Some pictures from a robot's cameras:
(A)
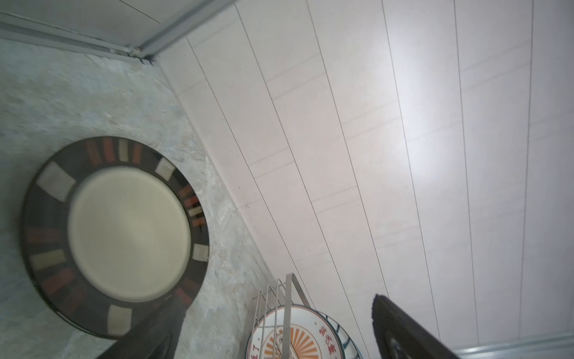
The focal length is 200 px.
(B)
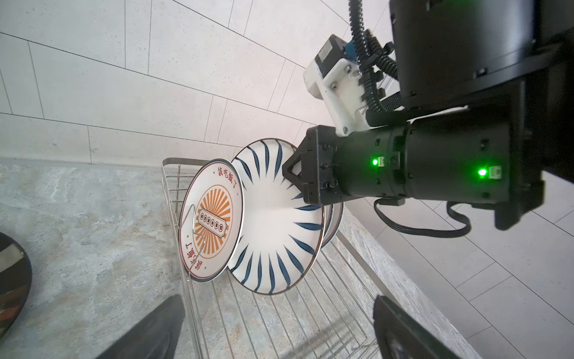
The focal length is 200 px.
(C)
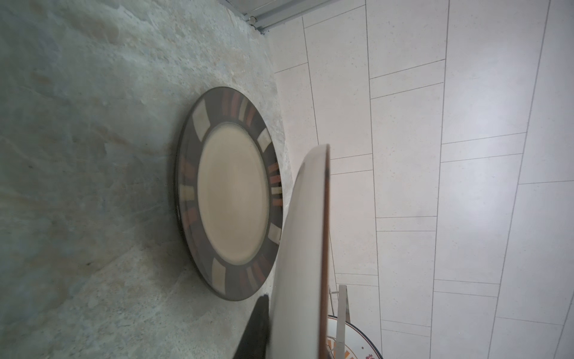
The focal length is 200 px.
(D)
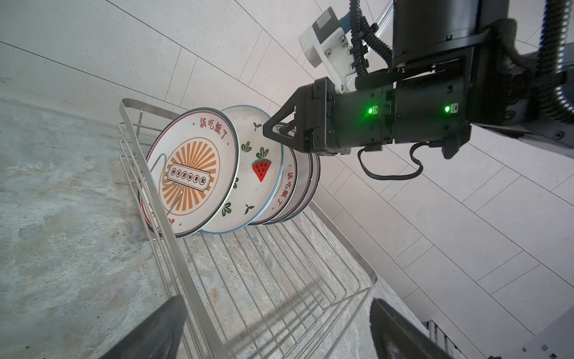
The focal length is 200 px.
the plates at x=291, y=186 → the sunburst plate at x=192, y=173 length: 17 cm
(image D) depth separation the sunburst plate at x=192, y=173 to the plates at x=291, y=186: 7 cm
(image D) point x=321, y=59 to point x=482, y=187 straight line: 65 cm
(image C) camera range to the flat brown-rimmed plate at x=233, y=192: 24 cm
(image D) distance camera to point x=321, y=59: 22 cm
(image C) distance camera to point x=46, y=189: 10 cm
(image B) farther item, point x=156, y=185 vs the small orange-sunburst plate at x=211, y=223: point x=156, y=185
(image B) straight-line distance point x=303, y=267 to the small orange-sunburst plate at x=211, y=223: 17 cm
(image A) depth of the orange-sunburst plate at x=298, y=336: 40 cm
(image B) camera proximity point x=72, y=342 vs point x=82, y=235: point x=72, y=342
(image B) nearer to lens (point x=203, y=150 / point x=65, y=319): point x=65, y=319
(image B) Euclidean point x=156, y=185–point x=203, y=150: 16 cm
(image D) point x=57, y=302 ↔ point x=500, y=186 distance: 90 cm
